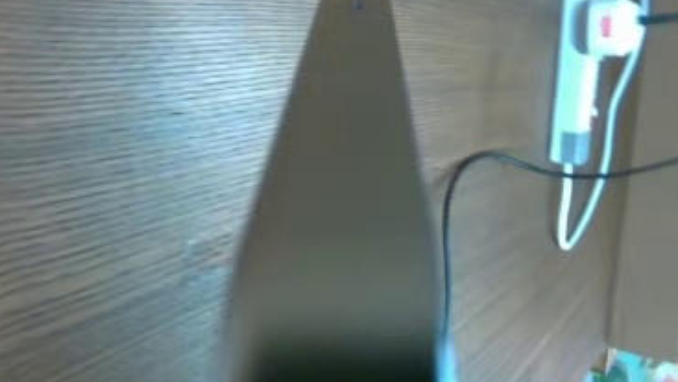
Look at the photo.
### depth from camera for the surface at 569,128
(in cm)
Somewhere near 53.4 centimeters.

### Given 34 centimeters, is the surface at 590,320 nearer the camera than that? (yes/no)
no

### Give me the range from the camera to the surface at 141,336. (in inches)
8.1 inches or so.

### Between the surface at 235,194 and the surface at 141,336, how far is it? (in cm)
Looks like 6.2 centimeters.

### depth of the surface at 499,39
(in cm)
Depth: 41.5 centimeters.

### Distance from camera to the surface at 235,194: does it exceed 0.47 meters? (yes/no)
no

